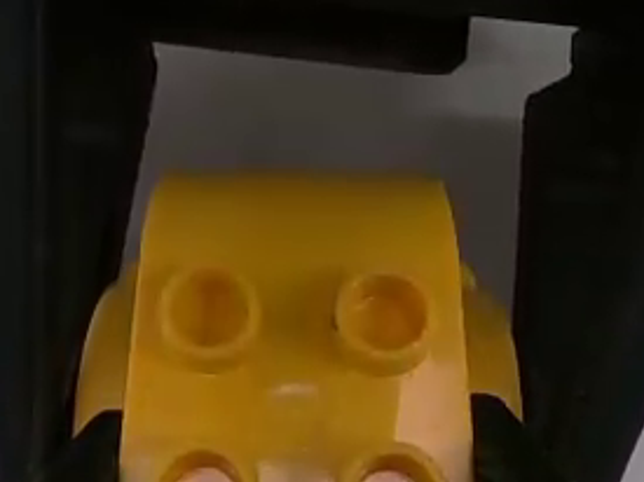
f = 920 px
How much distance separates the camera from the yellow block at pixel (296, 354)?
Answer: Approximately 9.0 cm.
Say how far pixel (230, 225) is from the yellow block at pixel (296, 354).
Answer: Approximately 1.7 cm.
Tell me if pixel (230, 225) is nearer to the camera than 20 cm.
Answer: Yes.
